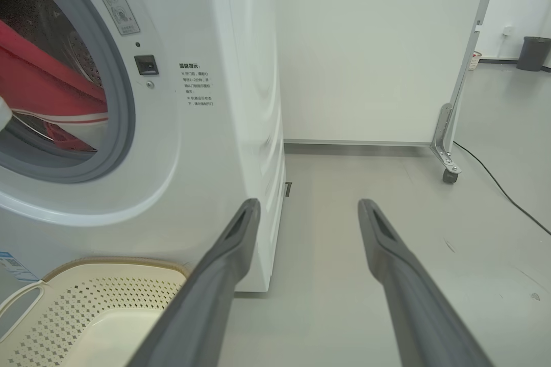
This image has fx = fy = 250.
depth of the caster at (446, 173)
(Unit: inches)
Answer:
33.5 in
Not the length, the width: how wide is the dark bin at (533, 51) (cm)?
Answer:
21.9 cm
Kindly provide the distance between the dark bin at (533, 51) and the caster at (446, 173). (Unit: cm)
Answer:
226.9 cm
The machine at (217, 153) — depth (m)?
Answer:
0.317 m
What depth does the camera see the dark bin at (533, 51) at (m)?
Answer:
2.043 m
